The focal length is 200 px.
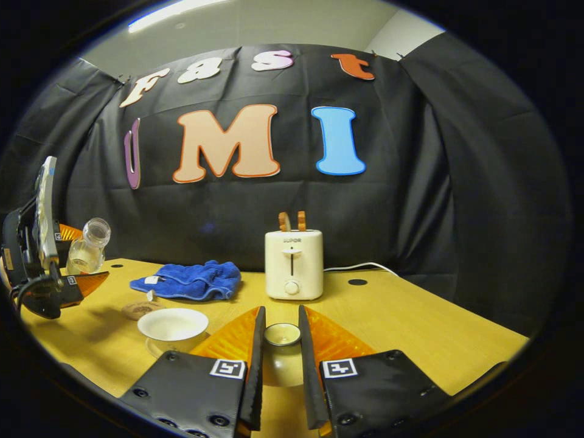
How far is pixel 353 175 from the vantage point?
625mm

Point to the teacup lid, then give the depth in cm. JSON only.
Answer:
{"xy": [282, 336], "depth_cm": 10.5}

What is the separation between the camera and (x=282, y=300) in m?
0.420

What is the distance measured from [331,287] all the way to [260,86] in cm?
88.3

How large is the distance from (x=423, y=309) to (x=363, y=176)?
49.4 centimetres

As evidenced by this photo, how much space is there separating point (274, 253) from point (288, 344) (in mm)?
325

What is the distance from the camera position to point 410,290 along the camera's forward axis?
0.394 m

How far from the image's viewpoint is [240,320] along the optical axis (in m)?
0.116

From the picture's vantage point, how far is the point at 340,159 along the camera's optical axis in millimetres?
628

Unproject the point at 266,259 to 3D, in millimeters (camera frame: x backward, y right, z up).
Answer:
(-434, -57, -104)

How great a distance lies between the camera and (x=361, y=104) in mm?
625

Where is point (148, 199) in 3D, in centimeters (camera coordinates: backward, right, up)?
(-62.1, -56.6, 9.3)

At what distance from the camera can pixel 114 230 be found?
2.012ft

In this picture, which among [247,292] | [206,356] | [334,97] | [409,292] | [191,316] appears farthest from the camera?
[334,97]

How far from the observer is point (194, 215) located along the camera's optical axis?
0.646 metres

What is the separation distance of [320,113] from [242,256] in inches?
26.17

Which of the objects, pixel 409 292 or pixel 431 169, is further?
pixel 431 169

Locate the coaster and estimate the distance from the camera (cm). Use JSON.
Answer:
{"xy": [139, 310], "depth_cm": 25.1}

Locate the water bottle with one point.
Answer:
(87, 248)

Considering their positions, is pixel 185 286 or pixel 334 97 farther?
pixel 334 97
